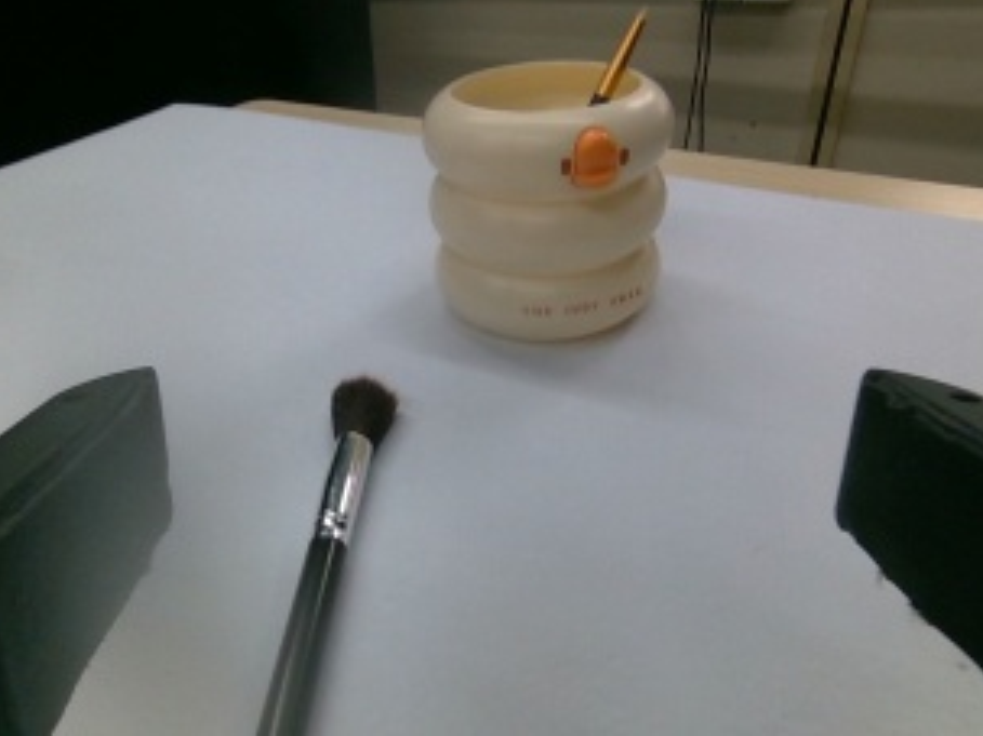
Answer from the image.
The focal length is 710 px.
**the cream ribbed holder how wide
Give it in inches.**
3.8 inches

